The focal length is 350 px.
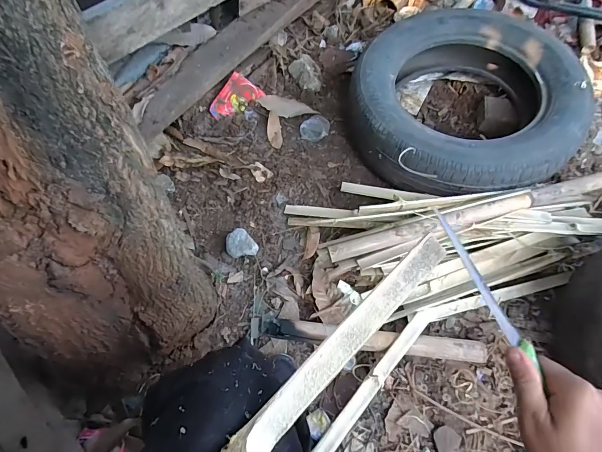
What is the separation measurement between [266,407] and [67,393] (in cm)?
60.2

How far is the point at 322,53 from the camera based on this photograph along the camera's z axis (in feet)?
4.00

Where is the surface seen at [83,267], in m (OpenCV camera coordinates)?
(-0.280, 0.054, 0.453)

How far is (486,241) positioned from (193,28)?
3.372 feet

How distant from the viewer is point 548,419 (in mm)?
262

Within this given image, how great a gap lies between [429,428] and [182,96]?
1.02 metres

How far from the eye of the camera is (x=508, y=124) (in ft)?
3.45

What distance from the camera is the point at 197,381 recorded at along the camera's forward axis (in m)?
0.32

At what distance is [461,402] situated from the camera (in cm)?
72.2

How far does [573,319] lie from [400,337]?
1.104ft

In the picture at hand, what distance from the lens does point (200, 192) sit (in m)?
1.00

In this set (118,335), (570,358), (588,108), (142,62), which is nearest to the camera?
(118,335)

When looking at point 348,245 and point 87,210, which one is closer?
point 87,210

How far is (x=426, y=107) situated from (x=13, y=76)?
3.609 ft

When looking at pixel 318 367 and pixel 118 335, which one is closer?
pixel 318 367

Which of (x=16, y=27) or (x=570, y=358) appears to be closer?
(x=16, y=27)

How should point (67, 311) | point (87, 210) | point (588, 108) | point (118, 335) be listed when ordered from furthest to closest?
point (588, 108)
point (118, 335)
point (67, 311)
point (87, 210)

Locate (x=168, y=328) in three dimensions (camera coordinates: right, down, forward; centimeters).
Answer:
(-23.7, 18.2, 62.5)

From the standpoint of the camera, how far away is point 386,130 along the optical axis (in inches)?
34.39

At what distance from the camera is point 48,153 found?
0.37 metres

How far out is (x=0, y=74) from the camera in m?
0.32

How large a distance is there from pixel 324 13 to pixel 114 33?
2.535 feet

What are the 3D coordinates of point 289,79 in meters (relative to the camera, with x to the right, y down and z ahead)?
(-0.038, -0.481, 1.155)
